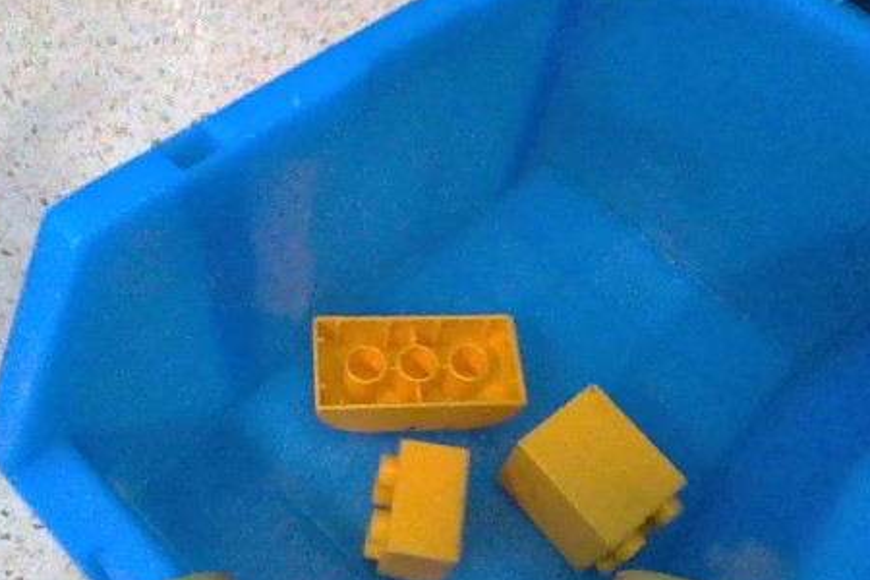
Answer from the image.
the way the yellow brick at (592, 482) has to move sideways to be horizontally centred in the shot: left.
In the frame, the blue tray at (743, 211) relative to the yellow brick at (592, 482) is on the right.
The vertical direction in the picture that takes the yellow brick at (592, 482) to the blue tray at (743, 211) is up.
